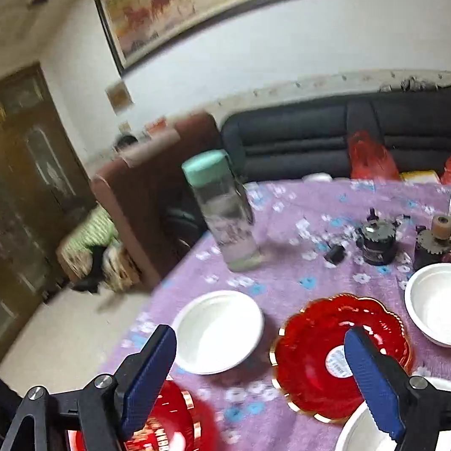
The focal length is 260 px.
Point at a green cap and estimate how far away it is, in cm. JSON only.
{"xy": [205, 168], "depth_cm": 35.2}
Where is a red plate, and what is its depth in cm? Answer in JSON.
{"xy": [311, 371], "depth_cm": 28.9}
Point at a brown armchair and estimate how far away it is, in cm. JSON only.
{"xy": [127, 186], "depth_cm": 118.0}
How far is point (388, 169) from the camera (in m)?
0.824
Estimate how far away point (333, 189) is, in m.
0.591
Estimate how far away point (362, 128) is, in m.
1.141
